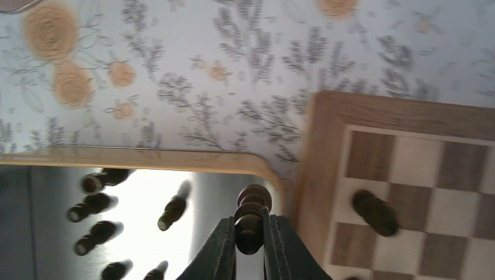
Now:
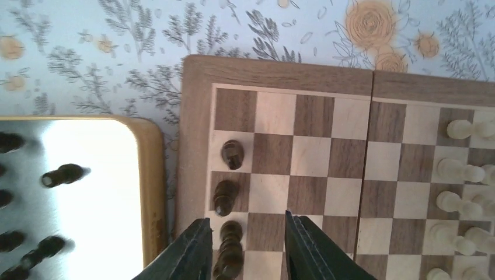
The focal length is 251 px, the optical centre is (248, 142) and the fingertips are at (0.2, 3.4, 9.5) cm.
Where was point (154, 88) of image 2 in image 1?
[268, 121]
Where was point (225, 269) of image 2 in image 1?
out of view
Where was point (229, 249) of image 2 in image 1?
out of view
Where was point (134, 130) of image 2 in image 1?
[273, 183]
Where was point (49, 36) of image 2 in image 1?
[161, 62]
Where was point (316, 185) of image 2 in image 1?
[455, 245]
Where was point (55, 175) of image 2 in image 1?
[168, 217]
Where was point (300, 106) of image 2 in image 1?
[447, 155]
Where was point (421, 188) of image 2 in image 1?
out of view
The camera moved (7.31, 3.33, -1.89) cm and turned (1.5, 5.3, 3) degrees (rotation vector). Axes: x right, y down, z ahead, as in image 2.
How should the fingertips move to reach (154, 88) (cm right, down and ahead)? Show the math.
Match in image 1: (268, 121)
Lens distortion: small
Corrected for the turn = (268, 121) rotated by (-1.5, -5.3, -3) degrees = (244, 127)
Disparity in x = 244 - 154 = 90 px
Pixels from centre = 244 - 248 = -4 px
Depth = (focal length × move right - pixels from centre × move ahead) / disparity = (251 × 7.31 - (-4) × (-1.89)) / 90 = (1834.81 - 7.56) / 90 = 1827.25 / 90 = 20.3 cm
Right of the camera = (x - centre x) × depth / focal length = (154 - 248) × 20.3 / 251 = -7.6 cm
Down from the camera = (y - centre y) × depth / focal length = (88 - 142) × 20.3 / 251 = -4.4 cm
From the fingertips = (right, down, depth) - fingertips = (-7.6, -4.4, 20.3) - (0.2, 3.4, 9.5) = (-7.8, -7.8, 10.8) cm
Between the fingers? no
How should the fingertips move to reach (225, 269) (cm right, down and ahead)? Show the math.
Match in image 1: out of view, so can't triangulate
Depth ≈ 13.9 cm
Right of the camera = (x - centre x) × depth / focal length = (225 - 248) × 13.9 / 251 = -1.3 cm
Down from the camera = (y - centre y) × depth / focal length = (269 - 142) × 13.9 / 251 = 7.0 cm
From the fingertips = (right, down, depth) - fingertips = (-1.3, 7.0, 13.9) - (0.2, 3.4, 9.5) = (-1.5, 3.6, 4.4) cm
Between the fingers? no
